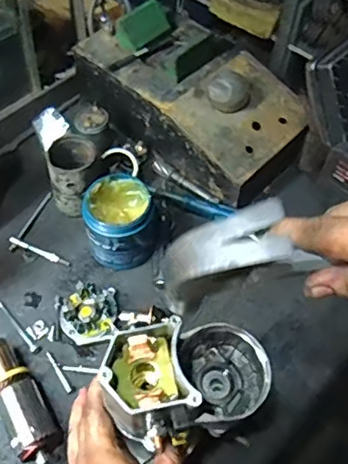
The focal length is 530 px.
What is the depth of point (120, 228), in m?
0.666
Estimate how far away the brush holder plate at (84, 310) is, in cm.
67.3
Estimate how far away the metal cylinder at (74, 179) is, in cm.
76.1
